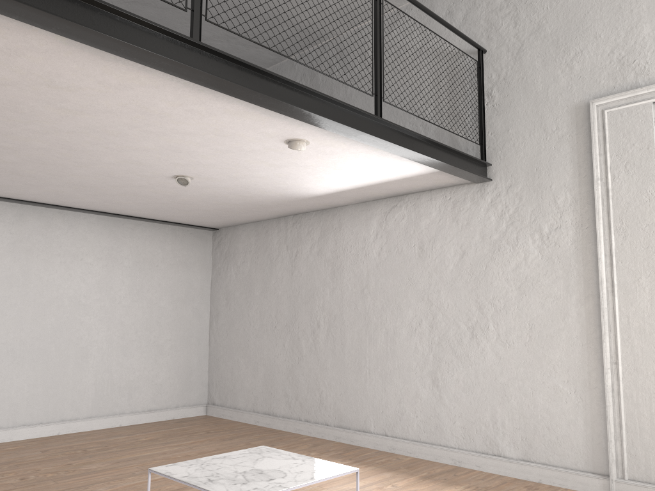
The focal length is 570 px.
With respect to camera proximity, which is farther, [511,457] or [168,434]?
[168,434]

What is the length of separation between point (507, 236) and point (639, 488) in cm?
206

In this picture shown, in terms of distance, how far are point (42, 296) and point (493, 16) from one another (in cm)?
534

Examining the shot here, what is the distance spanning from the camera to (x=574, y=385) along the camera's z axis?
14.1 feet

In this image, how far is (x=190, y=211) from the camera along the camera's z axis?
21.2ft

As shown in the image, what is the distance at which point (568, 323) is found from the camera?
4.37 metres

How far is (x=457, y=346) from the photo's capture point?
5007 millimetres

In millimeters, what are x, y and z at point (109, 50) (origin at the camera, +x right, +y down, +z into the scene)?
(-995, -909, 2584)

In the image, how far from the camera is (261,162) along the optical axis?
175 inches

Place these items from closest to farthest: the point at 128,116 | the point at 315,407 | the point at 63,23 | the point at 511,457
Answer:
the point at 63,23
the point at 128,116
the point at 511,457
the point at 315,407

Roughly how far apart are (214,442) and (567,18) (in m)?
5.05

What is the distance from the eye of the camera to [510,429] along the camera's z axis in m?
4.61

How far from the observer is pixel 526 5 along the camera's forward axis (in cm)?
486

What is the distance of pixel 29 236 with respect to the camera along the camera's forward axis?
6059mm

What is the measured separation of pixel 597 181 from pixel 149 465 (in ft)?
14.1

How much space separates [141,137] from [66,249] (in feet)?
10.1

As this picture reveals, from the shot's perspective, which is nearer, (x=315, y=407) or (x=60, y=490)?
(x=60, y=490)

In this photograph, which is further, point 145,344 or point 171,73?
point 145,344

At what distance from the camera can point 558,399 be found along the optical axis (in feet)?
14.3

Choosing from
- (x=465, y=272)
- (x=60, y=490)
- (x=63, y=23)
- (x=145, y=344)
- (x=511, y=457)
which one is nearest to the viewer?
(x=63, y=23)

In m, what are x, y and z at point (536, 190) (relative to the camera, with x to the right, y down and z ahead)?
(1.71, -0.49, 4.64)

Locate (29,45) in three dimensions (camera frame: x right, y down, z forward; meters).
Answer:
(-1.35, -0.93, 2.56)

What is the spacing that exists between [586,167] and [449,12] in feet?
6.90
